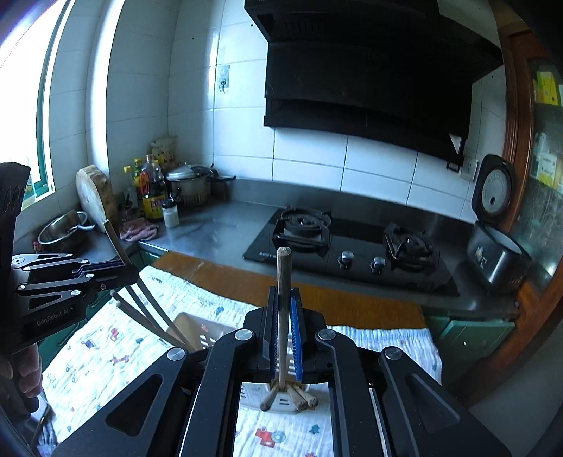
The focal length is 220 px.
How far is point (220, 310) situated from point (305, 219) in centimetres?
49.4

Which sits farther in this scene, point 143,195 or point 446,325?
point 143,195

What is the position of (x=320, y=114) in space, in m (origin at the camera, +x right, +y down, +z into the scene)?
(0.162, -0.508, 0.764)

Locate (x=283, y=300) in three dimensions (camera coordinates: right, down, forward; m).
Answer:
(0.002, 0.032, 0.110)

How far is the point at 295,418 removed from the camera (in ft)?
0.84

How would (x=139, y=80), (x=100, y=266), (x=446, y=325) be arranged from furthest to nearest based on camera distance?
(x=139, y=80) > (x=446, y=325) > (x=100, y=266)

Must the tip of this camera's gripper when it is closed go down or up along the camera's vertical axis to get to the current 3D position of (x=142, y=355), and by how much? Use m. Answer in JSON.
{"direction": "down", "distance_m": 0.193}

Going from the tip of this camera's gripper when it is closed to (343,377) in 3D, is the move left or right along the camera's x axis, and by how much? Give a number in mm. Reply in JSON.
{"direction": "right", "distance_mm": 18}

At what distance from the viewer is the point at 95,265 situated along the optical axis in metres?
0.13

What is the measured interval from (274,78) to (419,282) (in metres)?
0.93

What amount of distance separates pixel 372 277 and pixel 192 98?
1.17m

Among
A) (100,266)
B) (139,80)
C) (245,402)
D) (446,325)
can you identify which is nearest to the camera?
(100,266)

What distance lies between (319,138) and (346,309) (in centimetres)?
71.9

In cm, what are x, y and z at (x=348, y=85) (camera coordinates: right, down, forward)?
(25.8, -58.4, 64.4)

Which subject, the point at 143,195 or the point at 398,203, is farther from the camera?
the point at 398,203

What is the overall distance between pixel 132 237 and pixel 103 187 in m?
0.23

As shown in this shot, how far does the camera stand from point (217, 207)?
99.8 cm

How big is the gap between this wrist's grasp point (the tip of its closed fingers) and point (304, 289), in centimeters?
43.0

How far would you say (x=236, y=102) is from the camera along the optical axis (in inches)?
34.23

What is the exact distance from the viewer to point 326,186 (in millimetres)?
967

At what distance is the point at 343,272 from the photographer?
24.89 inches

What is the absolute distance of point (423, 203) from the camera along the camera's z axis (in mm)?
857

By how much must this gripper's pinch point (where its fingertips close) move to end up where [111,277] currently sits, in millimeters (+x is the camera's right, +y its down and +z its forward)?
(-135, -6, 1)

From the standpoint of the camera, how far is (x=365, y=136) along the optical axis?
0.76 m

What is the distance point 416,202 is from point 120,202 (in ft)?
4.36

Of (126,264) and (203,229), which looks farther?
(203,229)

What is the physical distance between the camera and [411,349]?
364mm
